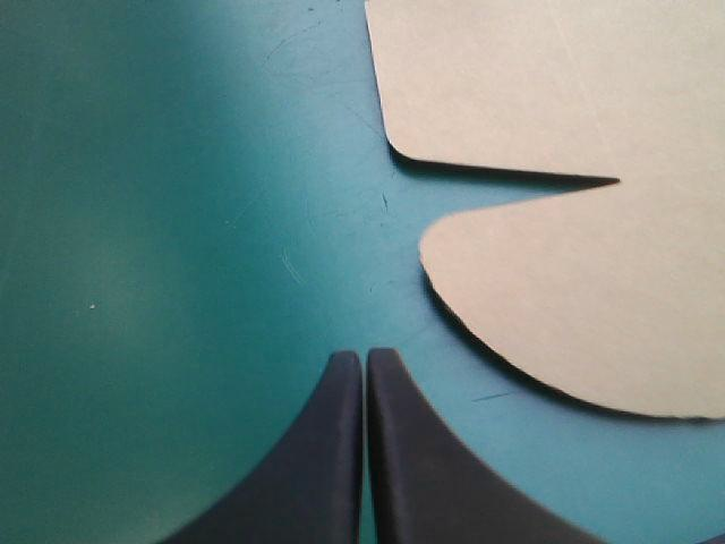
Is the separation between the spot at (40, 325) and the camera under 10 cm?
No

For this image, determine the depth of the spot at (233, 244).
26.4 cm or so.

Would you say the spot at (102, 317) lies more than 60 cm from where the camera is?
No

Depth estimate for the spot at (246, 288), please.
The camera is 25.4 cm from the spot at (246, 288).

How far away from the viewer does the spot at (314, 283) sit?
Around 25.3 cm.

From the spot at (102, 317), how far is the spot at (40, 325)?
Approximately 2.8 cm.

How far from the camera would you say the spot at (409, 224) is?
It's roughly 26.2 cm from the lens.

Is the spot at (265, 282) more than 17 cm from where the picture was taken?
Yes

